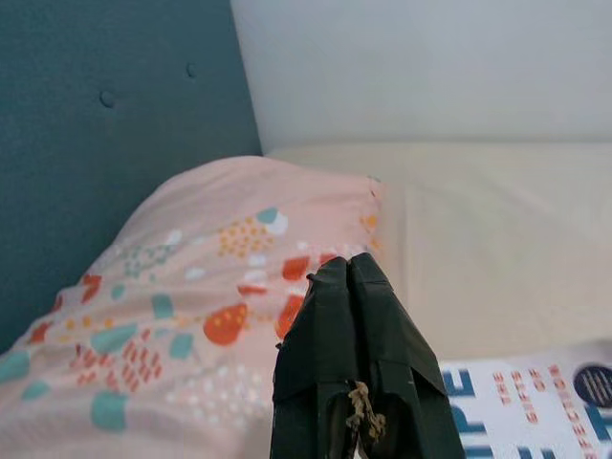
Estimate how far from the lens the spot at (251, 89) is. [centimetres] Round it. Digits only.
92

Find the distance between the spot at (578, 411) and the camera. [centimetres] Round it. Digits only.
33

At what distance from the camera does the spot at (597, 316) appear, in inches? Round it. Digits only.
17

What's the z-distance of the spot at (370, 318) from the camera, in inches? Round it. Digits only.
3

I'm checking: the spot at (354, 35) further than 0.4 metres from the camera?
yep

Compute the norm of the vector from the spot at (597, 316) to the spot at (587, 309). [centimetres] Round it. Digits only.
1

